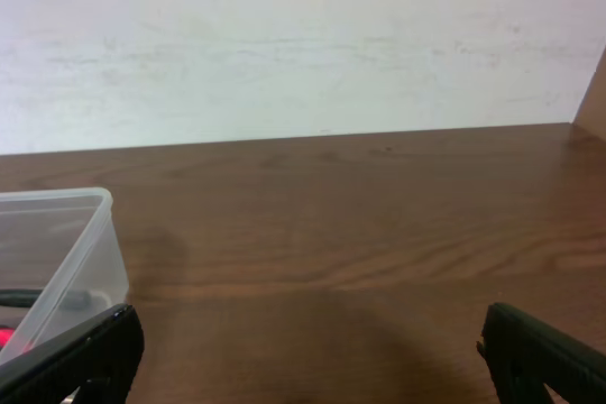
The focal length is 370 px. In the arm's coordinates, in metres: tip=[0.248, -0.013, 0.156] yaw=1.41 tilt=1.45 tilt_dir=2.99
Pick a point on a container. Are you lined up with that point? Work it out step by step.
Container: pixel (33, 239)
Spot straight below the gripper: below the image
Error right in the image ~ -0.251 m
Error up in the image ~ 0.193 m
Image right, in the arm's axes = (cos(yaw), sin(yaw)) = (cos(1.41), sin(1.41)) = (0.160, 0.987)
Image up, in the arm's axes = (-sin(yaw), cos(yaw)) = (-0.987, 0.160)
Move = error right * image right + error up * image up = -0.251 * (0.160, 0.987) + 0.193 * (-0.987, 0.160) = (-0.231, -0.217) m
New position = tip + move = (0.248, -0.013) + (-0.231, -0.217) = (0.017, -0.230) m
Length of the move = sqrt((-0.231)**2 + (-0.217)**2) = 0.317 m
Lined up (within 0.02 m)? 0.317 >= 0.02, so no
